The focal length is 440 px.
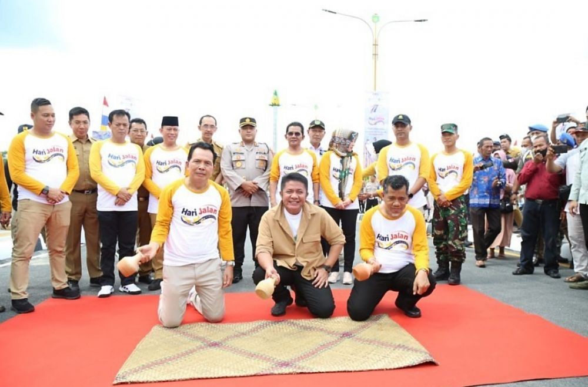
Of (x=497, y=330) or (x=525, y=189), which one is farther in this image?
(x=525, y=189)

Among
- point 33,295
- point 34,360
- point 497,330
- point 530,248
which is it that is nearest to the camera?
point 34,360

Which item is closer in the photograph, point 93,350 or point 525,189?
point 93,350

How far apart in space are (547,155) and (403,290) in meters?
2.45

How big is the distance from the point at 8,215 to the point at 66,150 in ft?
2.32

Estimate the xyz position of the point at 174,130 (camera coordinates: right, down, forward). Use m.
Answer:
(-1.18, -0.62, 4.35)

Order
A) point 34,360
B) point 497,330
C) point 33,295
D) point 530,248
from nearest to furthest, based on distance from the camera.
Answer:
point 34,360 < point 497,330 < point 33,295 < point 530,248

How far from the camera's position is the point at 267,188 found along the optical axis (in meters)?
4.68

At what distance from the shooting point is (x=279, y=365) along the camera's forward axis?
237 centimetres

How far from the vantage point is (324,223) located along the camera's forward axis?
137 inches

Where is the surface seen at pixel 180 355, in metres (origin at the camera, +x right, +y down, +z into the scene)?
(-0.65, 0.92, 2.51)

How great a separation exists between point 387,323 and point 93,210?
2.99 meters

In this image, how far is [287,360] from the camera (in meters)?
2.43

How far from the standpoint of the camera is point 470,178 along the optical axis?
4430 mm

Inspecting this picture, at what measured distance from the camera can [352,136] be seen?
448 cm

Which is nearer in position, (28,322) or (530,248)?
(28,322)

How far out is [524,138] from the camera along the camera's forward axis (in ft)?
22.5

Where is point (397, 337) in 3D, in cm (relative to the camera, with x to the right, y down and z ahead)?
(64, 90, 275)

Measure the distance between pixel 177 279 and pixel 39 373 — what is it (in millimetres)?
1026

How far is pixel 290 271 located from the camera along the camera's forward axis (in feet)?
11.3

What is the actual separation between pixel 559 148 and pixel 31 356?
505 centimetres

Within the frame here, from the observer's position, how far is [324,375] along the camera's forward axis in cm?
227

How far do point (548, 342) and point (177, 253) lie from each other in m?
2.52
